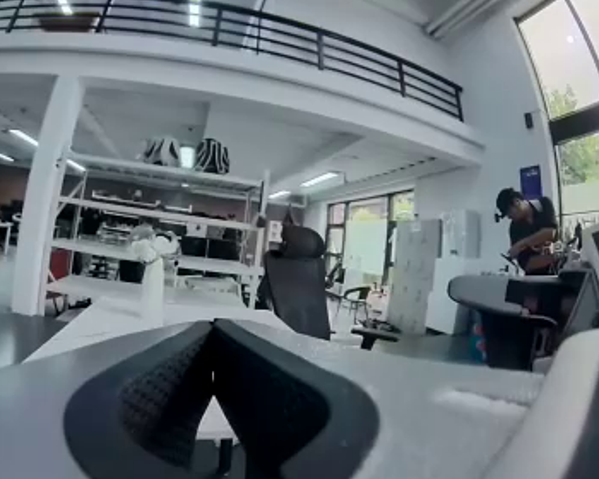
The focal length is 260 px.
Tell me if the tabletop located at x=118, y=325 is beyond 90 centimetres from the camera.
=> no
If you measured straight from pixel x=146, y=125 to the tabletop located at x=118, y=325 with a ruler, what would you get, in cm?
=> approx. 365.4 centimetres
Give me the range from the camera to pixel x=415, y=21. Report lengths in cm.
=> approx. 349.1 centimetres
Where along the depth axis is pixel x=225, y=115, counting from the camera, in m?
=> approx. 2.914 metres
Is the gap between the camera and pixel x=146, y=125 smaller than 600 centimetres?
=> yes
